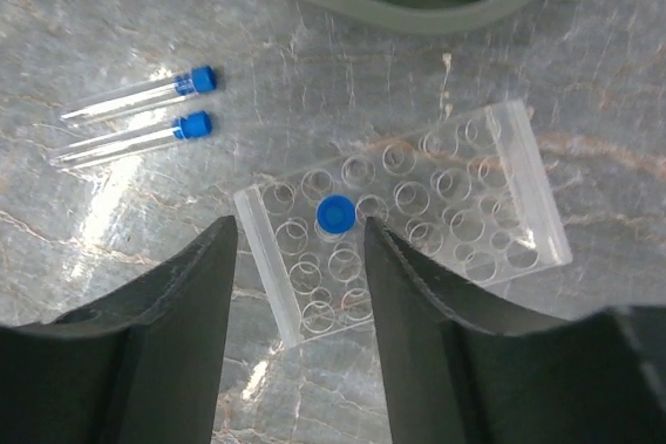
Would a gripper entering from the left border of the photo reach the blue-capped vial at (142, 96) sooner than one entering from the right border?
Yes
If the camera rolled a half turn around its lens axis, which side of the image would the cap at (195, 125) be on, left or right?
Right
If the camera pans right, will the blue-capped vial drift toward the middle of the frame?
No
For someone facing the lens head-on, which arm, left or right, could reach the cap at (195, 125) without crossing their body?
Right
